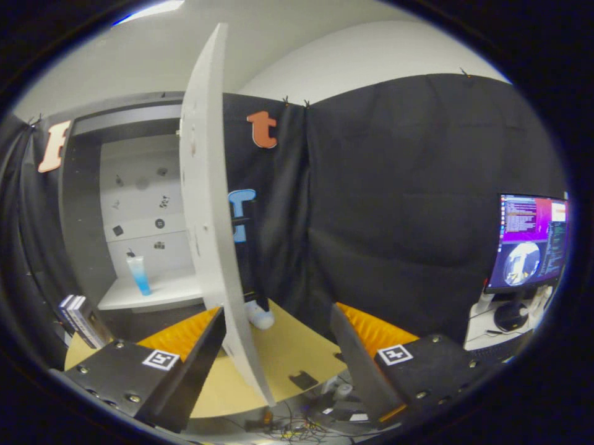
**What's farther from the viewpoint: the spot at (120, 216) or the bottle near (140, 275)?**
the spot at (120, 216)

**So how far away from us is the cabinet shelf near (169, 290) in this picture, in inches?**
19.2 inches

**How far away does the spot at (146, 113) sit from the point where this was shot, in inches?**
14.6 inches

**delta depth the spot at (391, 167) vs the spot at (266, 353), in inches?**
9.2 inches

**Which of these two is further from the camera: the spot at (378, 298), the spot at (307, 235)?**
the spot at (307, 235)

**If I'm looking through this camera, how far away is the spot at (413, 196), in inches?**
31.5 inches

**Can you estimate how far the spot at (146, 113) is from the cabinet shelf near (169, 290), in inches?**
24.1 inches

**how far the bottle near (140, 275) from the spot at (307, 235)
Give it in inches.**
41.5 inches

